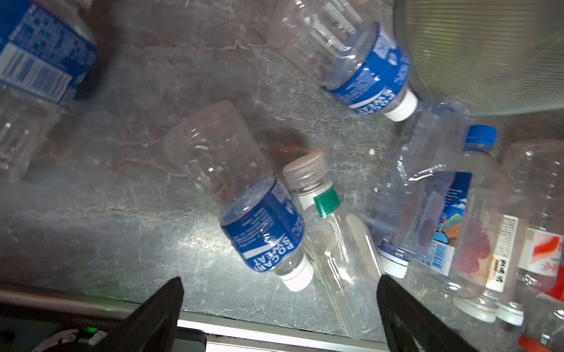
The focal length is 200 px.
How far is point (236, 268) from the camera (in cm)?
20.4
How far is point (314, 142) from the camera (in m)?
0.216
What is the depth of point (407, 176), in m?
0.220
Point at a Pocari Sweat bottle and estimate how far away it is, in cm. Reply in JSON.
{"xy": [262, 225], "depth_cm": 14.5}
